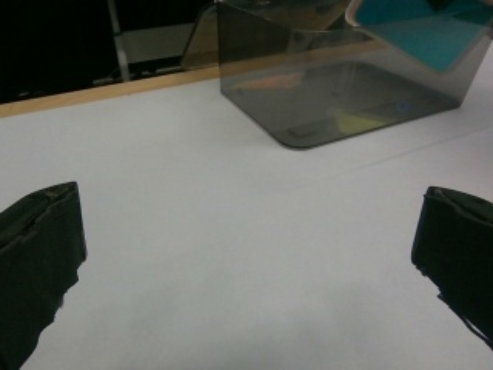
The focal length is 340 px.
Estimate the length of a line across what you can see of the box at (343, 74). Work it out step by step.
Real span ≈ 25.4 cm
Edge pixels: (221, 74), (473, 74)
Apparent span = 473 - 221 = 252 px
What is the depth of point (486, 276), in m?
0.072
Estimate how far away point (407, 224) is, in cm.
22.2
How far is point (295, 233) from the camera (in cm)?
21.9
